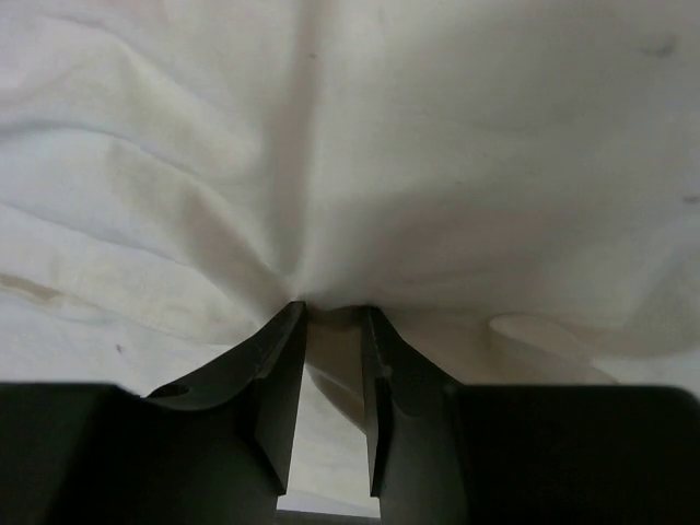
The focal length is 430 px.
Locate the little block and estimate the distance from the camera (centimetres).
I'd need a view that shows the little block, and this one doesn't.
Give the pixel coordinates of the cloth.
361,142
